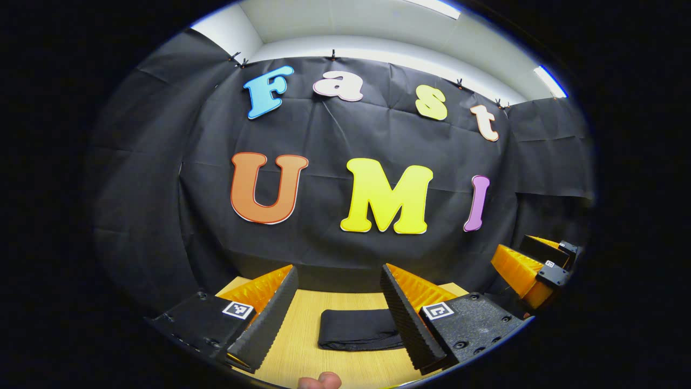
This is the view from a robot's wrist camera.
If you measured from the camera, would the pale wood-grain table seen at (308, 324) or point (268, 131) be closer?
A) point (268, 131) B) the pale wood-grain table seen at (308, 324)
B)
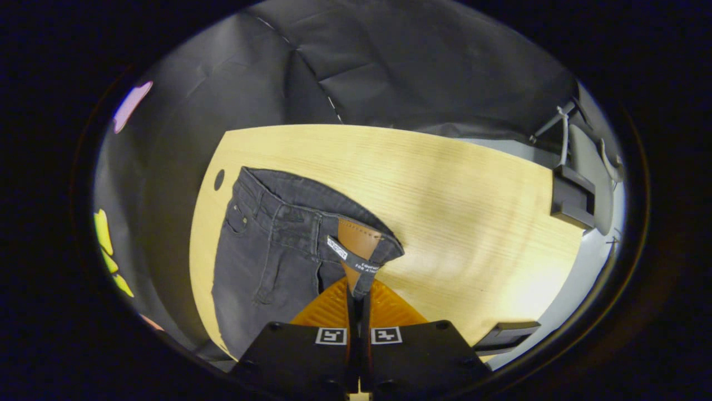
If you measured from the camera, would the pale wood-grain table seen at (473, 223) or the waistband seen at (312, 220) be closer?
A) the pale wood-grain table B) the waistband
A)
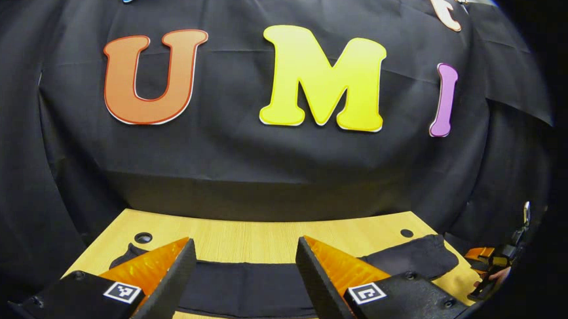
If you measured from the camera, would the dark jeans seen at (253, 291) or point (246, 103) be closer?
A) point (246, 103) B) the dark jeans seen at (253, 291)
B)
